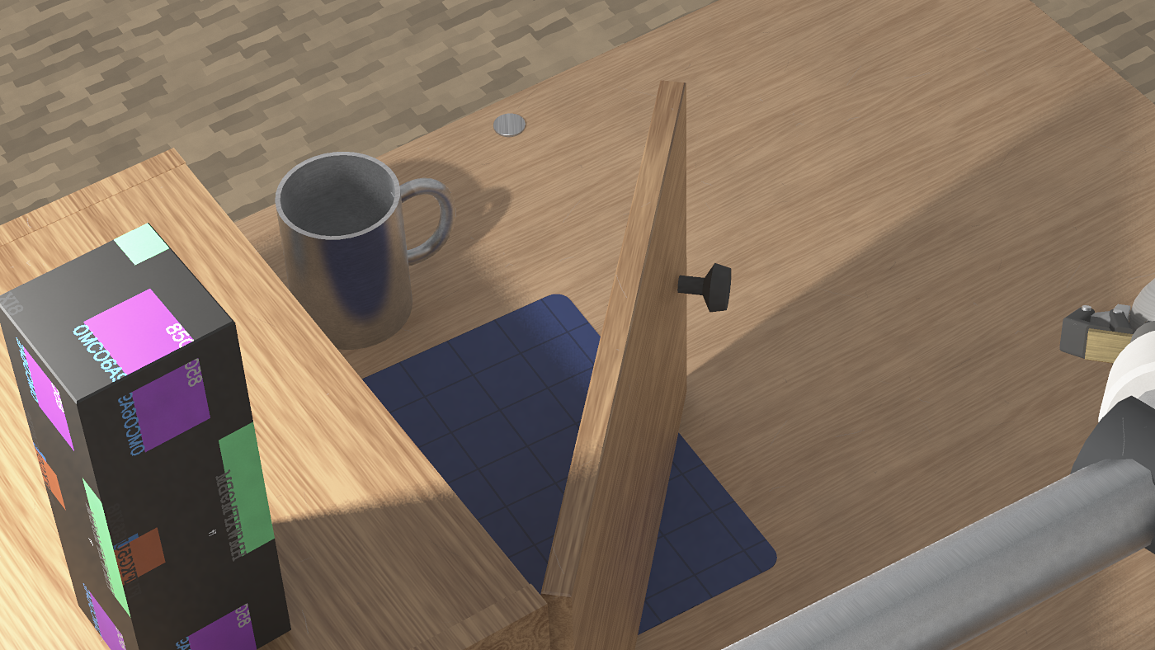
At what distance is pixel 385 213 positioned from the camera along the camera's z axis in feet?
5.440

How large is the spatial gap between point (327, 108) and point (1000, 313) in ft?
4.420

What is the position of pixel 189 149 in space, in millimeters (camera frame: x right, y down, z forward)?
(-409, -185, 2845)

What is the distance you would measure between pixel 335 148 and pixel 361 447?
62.72 inches

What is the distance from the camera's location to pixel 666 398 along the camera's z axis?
59.50 inches

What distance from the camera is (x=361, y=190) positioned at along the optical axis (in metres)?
1.656

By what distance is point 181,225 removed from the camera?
137.6 centimetres

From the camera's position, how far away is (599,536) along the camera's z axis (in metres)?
1.285

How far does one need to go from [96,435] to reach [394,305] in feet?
2.010

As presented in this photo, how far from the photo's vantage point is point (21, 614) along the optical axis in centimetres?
121.2

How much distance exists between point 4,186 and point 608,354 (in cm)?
163.5

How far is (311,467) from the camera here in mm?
1264

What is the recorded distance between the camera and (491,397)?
5.337 ft

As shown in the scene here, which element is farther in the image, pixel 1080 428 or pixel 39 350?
pixel 1080 428

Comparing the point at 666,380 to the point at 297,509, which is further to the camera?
the point at 666,380

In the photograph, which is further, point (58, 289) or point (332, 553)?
point (332, 553)

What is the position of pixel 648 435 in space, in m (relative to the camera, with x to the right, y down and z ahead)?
(0.038, 0.059, 1.446)
